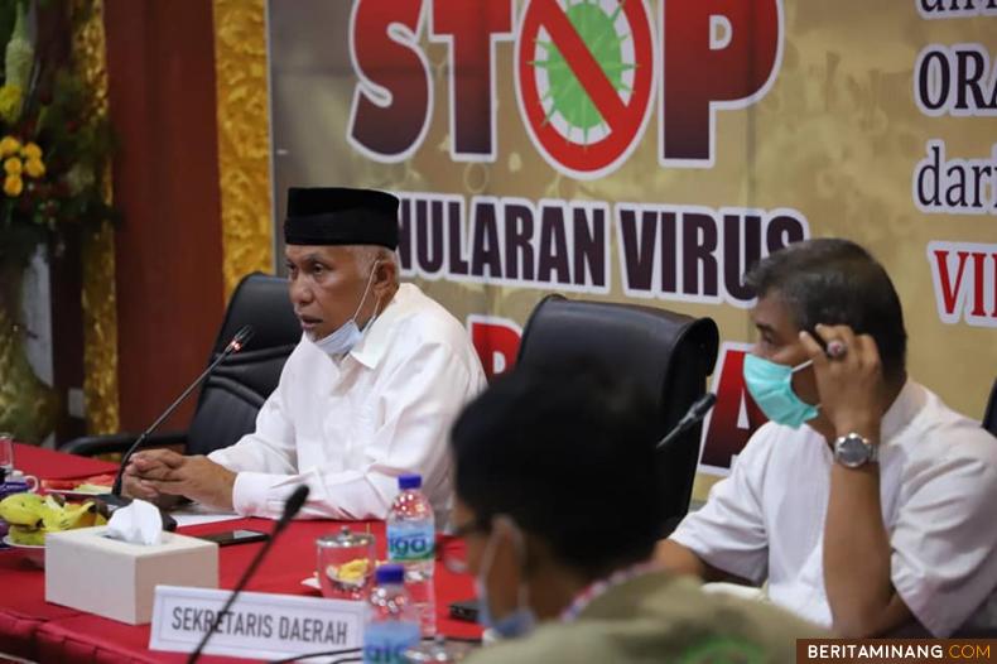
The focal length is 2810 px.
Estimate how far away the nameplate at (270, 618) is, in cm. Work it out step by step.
Opposite edges: (152, 617), (364, 635)
Real size across the line of sight ≈ 29.0 cm
Apparent size = √((364 - 152)² + (635 - 617)²) = 213 px
Depth = focal length · real size / apparent size = 2810 · 29.0 / 213 = 382.6 cm
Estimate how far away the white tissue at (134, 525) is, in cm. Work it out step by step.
Opposite edges: (104, 527), (163, 527)
Real size across the line of sight ≈ 9.3 cm
Apparent size = 163 - 104 = 59 px
Depth = focal length · real size / apparent size = 2810 · 9.3 / 59 = 442.9 cm
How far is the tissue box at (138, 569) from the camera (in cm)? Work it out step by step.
Opposite edges: (44, 569), (219, 585)
Real size across the line of sight ≈ 27.1 cm
Apparent size = √((219 - 44)² + (585 - 569)²) = 176 px
Depth = focal length · real size / apparent size = 2810 · 27.1 / 176 = 432.7 cm
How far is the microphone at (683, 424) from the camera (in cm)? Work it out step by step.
Opposite edges: (714, 393), (663, 449)
Real size across the line of sight ≈ 11.4 cm
Apparent size = √((714 - 663)² + (449 - 393)²) = 76 px
Depth = focal length · real size / apparent size = 2810 · 11.4 / 76 = 421.5 cm
